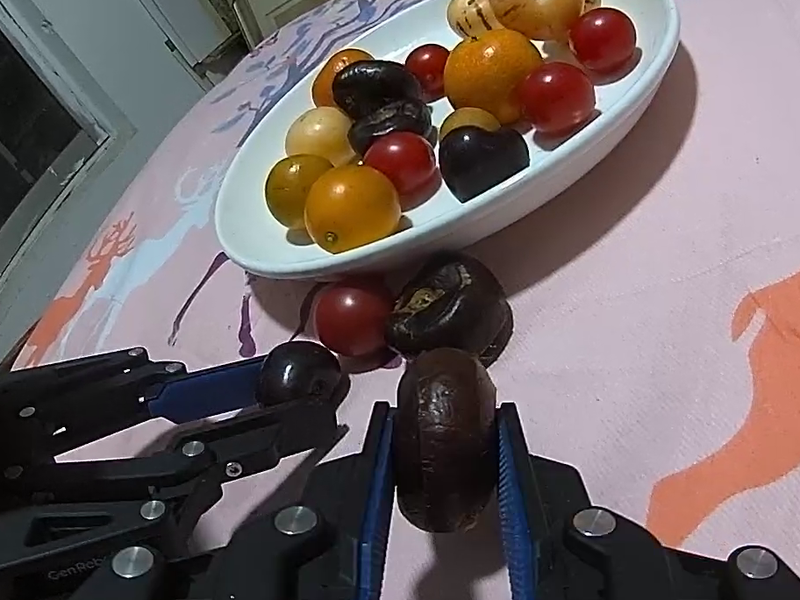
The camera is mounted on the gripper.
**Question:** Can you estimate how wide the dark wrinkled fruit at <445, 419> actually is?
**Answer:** About 2.2 centimeters, judging by the image.

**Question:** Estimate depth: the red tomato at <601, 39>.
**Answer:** Depth: 21.5 centimeters.

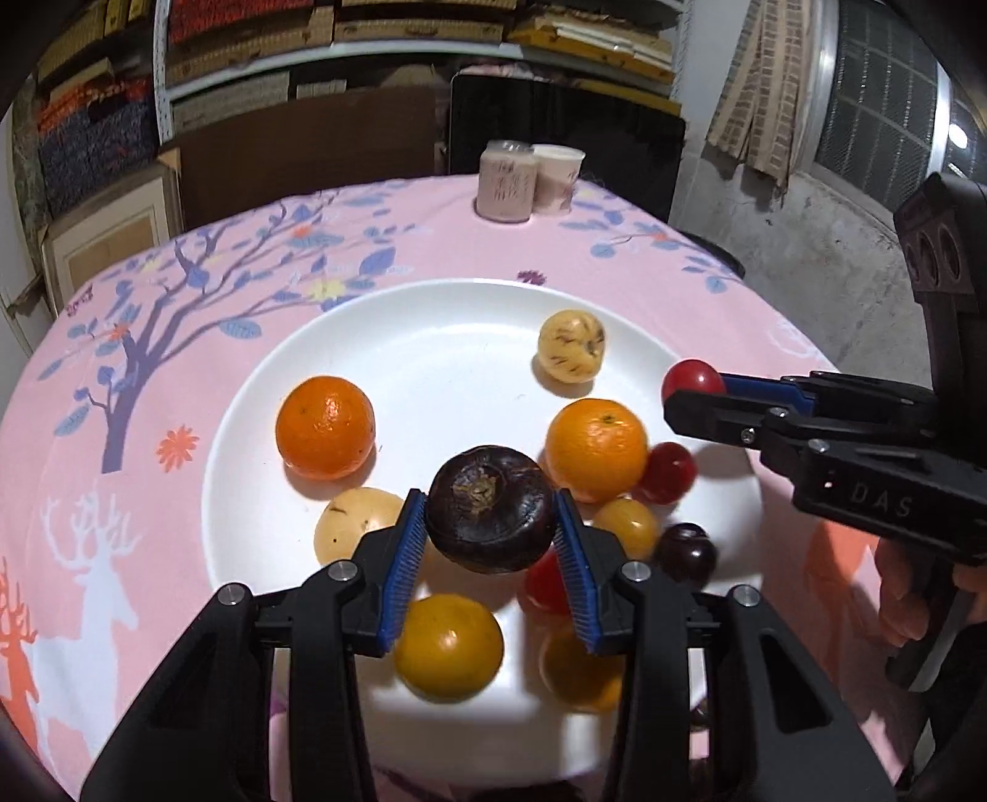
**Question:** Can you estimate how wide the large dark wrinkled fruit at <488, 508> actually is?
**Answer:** About 3.7 centimeters, judging by the image.

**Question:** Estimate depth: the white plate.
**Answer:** Depth: 22.6 centimeters.

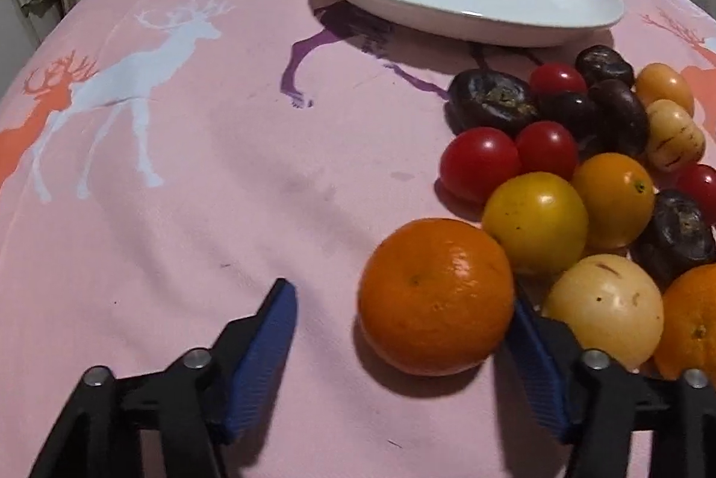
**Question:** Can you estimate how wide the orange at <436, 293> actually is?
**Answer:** About 4.3 centimeters, judging by the image.

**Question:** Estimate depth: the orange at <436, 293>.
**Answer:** Depth: 8.9 centimeters.

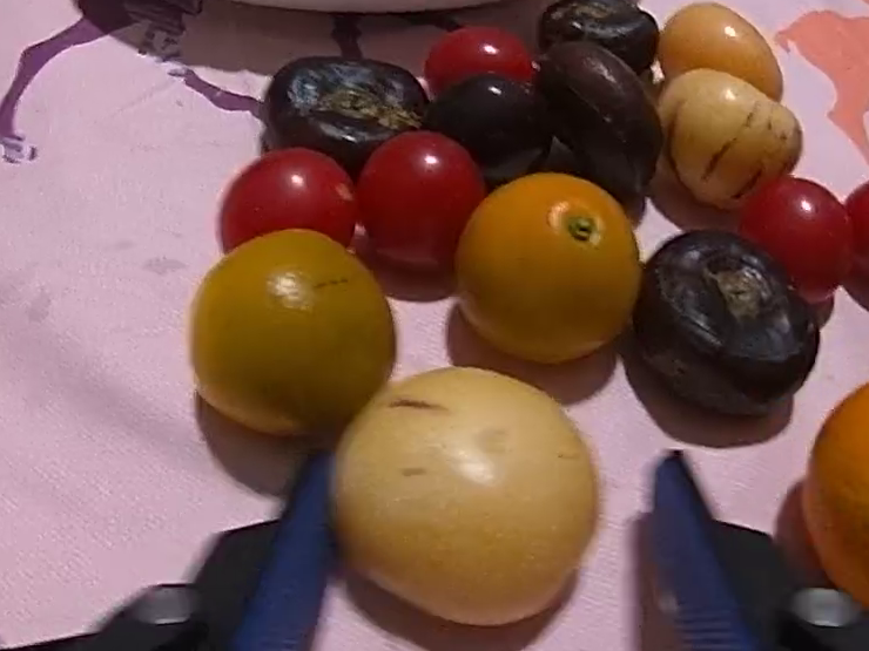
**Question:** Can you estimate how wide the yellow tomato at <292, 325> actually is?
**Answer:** About 3.5 centimeters, judging by the image.

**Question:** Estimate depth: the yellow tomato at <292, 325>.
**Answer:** Depth: 11.2 centimeters.

